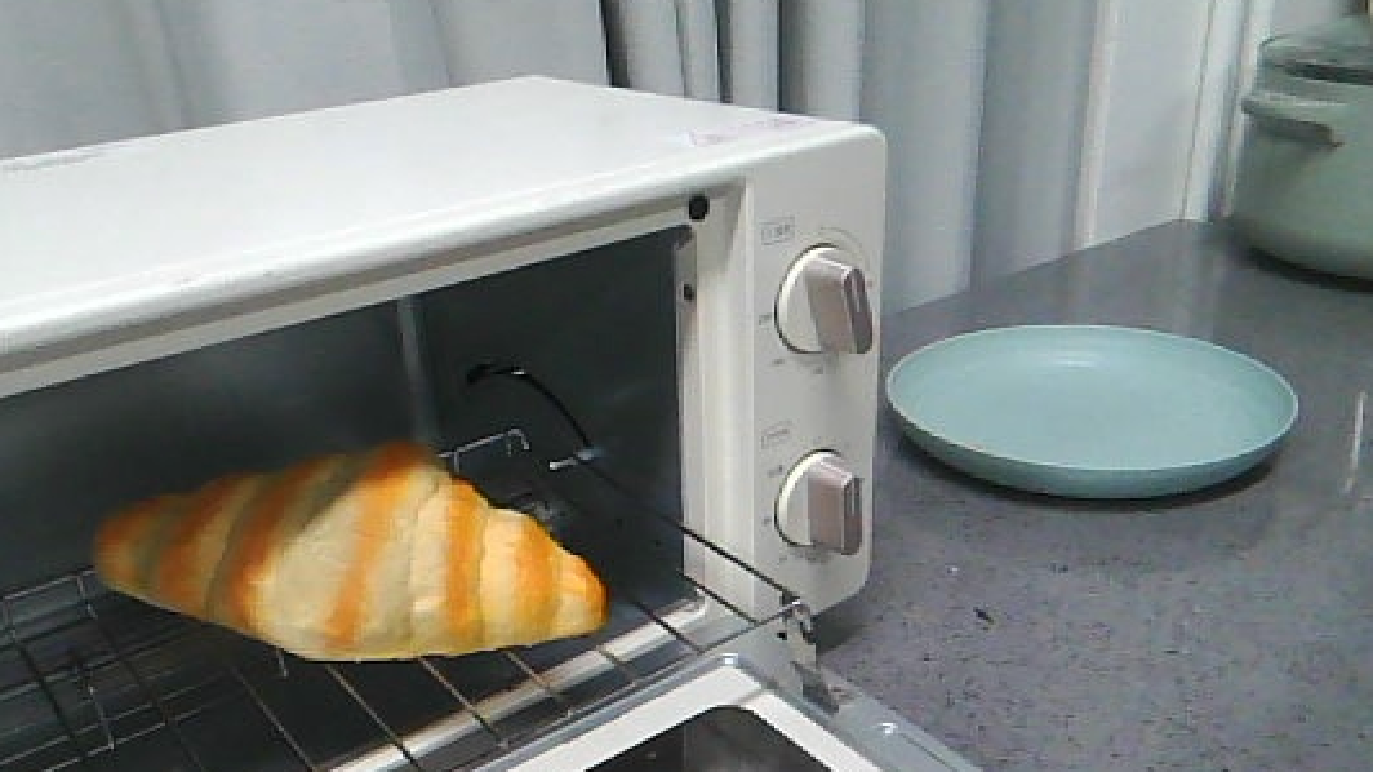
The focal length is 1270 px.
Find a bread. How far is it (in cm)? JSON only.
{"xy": [341, 553], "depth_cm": 36.8}
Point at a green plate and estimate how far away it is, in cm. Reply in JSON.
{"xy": [1087, 411], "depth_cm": 68.5}
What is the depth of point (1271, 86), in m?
0.836
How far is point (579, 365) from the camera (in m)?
0.474
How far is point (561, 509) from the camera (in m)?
0.513
